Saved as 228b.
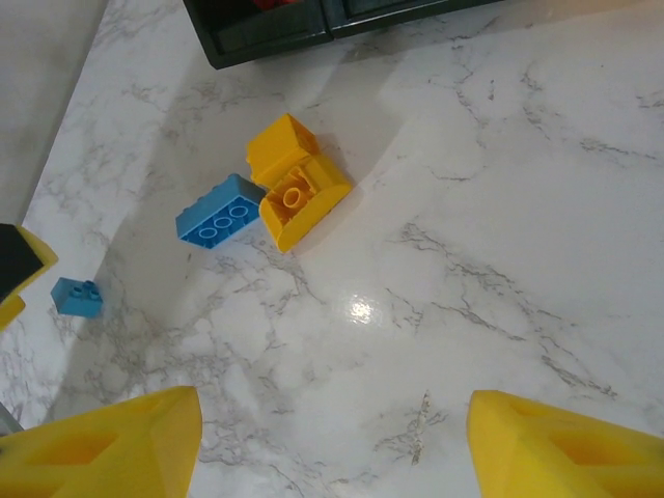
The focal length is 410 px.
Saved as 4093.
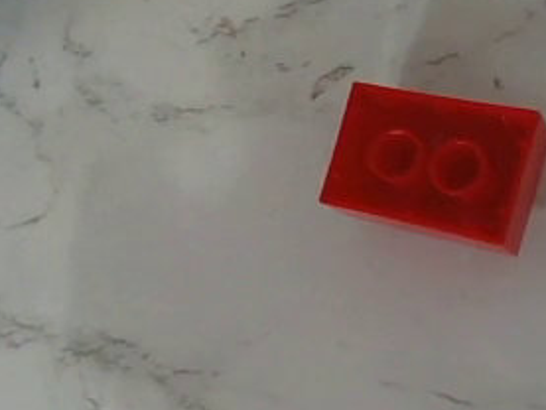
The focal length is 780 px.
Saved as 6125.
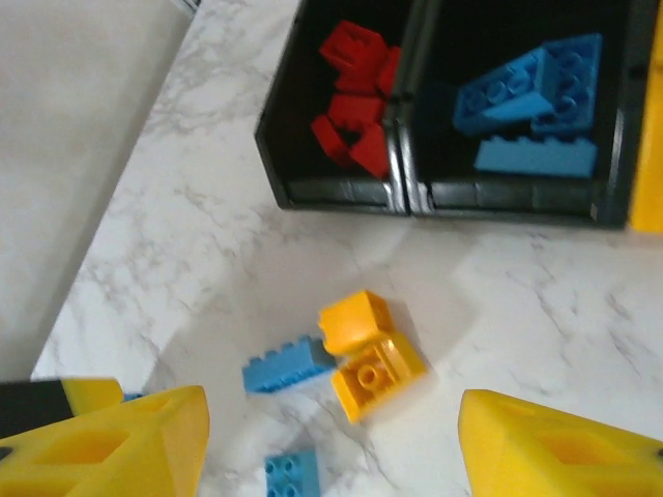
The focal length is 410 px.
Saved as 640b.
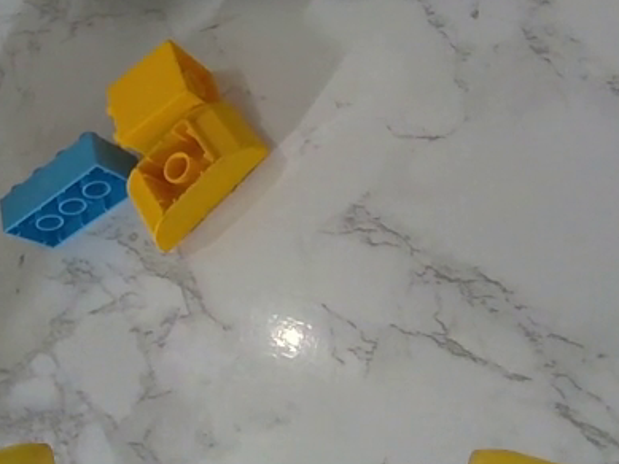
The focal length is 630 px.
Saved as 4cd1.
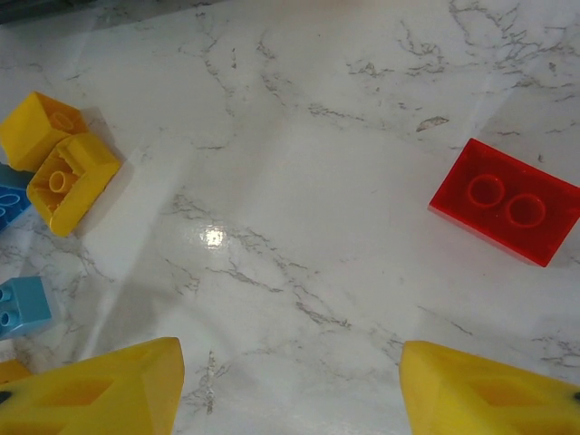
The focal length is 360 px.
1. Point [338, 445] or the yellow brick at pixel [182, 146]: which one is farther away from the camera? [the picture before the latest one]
yellow brick at pixel [182, 146]
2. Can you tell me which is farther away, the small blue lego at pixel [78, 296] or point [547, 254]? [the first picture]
small blue lego at pixel [78, 296]
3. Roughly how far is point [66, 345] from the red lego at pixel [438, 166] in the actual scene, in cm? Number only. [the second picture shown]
14.1
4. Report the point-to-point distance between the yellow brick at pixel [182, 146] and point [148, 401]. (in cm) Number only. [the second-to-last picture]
10.9
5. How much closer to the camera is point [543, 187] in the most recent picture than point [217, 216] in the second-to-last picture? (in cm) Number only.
13.2
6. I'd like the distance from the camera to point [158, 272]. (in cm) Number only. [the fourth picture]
27.4
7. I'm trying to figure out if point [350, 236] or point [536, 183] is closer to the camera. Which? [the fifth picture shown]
point [536, 183]
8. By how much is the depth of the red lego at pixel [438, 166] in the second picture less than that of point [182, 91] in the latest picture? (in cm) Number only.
3.4
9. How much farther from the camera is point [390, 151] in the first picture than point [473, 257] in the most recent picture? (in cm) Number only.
9.3
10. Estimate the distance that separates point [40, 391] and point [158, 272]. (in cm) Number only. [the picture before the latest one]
8.6
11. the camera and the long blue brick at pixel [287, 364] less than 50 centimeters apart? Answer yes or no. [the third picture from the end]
yes
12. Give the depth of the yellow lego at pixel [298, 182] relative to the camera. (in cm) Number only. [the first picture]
26.7
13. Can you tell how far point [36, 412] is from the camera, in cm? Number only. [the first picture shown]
39.8
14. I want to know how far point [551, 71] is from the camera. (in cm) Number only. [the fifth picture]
15.7
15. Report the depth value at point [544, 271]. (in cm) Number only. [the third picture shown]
24.8
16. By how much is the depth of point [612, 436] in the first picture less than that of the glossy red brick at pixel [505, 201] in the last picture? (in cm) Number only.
7.1
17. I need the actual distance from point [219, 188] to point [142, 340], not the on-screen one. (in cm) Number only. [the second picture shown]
5.3
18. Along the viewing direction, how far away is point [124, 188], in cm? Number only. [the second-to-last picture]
29.0
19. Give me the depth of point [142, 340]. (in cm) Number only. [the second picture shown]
24.2
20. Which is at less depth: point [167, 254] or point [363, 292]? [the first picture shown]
point [363, 292]
